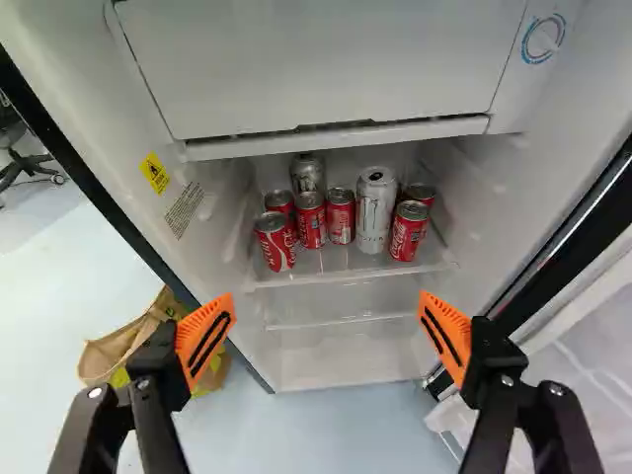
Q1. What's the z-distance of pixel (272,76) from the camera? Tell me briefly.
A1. Maybe 20.5 centimetres.

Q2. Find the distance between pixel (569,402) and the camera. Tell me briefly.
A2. 9.3 centimetres, roughly.

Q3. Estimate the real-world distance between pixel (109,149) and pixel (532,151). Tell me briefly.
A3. About 40.0 centimetres, straight-line.

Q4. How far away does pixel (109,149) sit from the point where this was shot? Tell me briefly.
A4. Approximately 17.2 centimetres.

